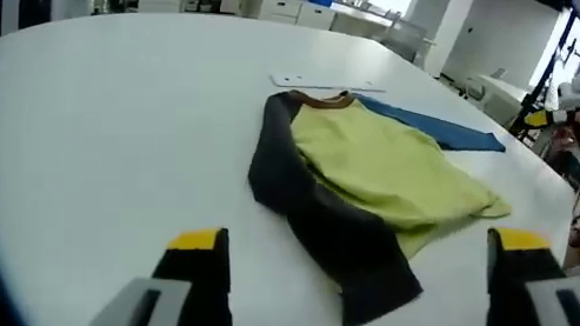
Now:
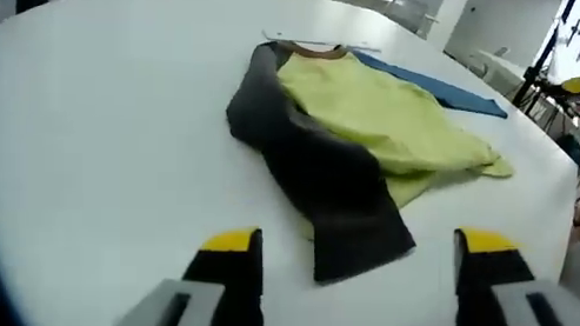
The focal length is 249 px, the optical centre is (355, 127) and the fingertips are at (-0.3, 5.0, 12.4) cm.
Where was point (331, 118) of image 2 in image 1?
[344, 178]
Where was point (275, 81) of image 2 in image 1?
[290, 141]
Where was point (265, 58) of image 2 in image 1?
[278, 113]
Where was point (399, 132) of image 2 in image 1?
[405, 187]
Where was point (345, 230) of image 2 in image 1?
[365, 285]
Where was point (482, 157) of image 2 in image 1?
[482, 202]
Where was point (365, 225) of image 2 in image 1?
[379, 276]
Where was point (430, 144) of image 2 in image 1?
[433, 196]
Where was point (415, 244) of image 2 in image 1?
[423, 289]
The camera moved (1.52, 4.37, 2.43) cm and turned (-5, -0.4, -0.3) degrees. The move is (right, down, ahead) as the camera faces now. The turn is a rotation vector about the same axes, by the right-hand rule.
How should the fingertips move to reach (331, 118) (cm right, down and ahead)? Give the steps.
Same point in image 1: (344, 178)
Lens distortion: small
Corrected for the turn = (344, 178) rotated by (5, 0.4, 0.3) degrees = (346, 156)
Shift in y = 156 − 118 = 38 px
Pixels from centre = 156 − 127 = 29 px
Depth = (focal length × move down − pixels from centre × move ahead) ÷ shift = (249 × 4.37 − 29 × 2.43) ÷ 38 = (1088.13 − 70.47) ÷ 38 = 1017.66 ÷ 38 = 26.8 cm
Right of the camera = (x − centre x) × depth ÷ focal length = (331 − 355) × 26.8 ÷ 249 = -2.6 cm
Down from the camera = (y − centre y) × depth ÷ focal length = (118 − 127) × 26.8 ÷ 249 = -1.0 cm
Offset = (right, down, depth) − fingertips = (-2.6, -1.0, 26.8) − (-0.3, 5.0, 12.4) = (-2.3, -6.0, 14.4) cm
Would the fingertips close on that exact spot? no
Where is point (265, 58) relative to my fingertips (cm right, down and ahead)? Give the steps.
Same point in image 1: (278, 113)
Lens distortion: too large to triangulate
Depth ≈ 29.3 cm
Right of the camera ≈ -11.5 cm
Down from the camera ≈ -8.8 cm
Offset = (right, down, depth) − fingertips = (-11.5, -8.8, 29.3) − (-0.3, 5.0, 12.4) = (-11.2, -13.8, 16.9) cm
Would the fingertips close on that exact spot? no
